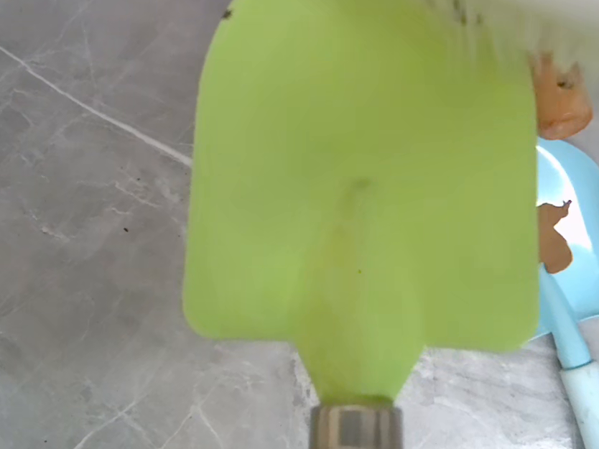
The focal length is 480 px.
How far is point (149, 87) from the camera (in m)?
0.26
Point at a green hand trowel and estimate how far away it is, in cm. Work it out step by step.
Location: (363, 223)
Endpoints: (184, 299), (536, 299)
Size in pixels = 536 − 184 = 352 px
True size ≈ 7.1 cm
Depth = focal length × true size ÷ size in pixels = 480 × 7.1 ÷ 352 = 9.7 cm
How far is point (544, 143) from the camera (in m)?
0.22
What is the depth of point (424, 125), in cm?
10.4
